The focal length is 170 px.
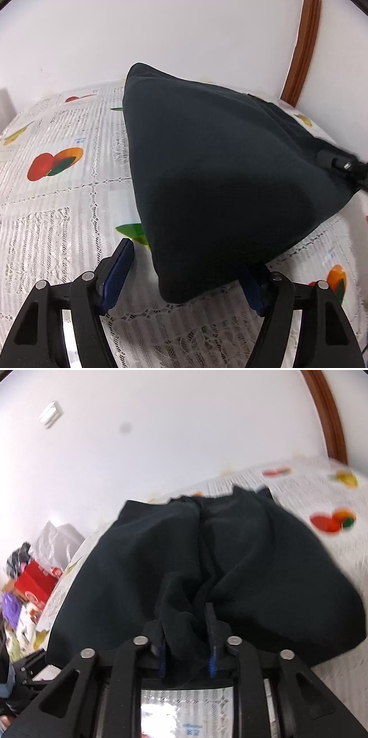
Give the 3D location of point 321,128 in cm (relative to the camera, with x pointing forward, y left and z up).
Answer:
(42.7, -46.2, 19.3)

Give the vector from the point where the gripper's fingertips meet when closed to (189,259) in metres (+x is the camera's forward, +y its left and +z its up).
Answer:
(-0.032, -0.006, -0.002)

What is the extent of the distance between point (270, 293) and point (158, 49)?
0.538 metres

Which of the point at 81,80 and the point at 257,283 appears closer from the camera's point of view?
the point at 257,283

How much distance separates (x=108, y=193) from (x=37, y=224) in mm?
78

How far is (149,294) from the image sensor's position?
0.096m

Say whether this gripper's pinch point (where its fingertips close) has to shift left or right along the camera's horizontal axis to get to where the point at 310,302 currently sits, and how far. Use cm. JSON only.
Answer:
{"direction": "right", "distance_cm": 6.4}

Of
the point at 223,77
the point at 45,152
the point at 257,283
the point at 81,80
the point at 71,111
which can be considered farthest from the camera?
the point at 223,77

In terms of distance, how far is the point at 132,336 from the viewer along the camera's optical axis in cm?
7.3

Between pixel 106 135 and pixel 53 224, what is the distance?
140mm

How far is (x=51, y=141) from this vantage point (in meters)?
0.197

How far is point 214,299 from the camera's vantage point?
0.097m

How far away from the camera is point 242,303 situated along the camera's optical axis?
0.096 meters

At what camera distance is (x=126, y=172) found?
170mm

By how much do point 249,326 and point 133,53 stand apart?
22.11 inches

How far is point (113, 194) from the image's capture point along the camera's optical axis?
5.87 inches

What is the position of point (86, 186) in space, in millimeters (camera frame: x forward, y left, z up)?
(151, 95, -1)

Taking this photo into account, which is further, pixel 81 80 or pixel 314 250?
pixel 81 80

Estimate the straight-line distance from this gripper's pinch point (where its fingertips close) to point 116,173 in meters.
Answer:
0.094

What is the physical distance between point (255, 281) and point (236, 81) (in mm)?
611

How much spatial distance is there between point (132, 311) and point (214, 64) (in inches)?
23.57

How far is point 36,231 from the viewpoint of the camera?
0.354 ft

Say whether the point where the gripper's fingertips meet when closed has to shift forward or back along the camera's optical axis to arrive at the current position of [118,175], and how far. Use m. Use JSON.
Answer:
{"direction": "forward", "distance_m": 0.037}

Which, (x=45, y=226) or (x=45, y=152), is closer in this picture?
(x=45, y=226)

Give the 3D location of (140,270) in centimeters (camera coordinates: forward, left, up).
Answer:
(10.6, 3.0, -5.9)

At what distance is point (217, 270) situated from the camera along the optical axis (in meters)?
0.097

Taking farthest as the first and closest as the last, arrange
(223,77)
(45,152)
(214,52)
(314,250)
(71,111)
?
1. (223,77)
2. (214,52)
3. (71,111)
4. (45,152)
5. (314,250)
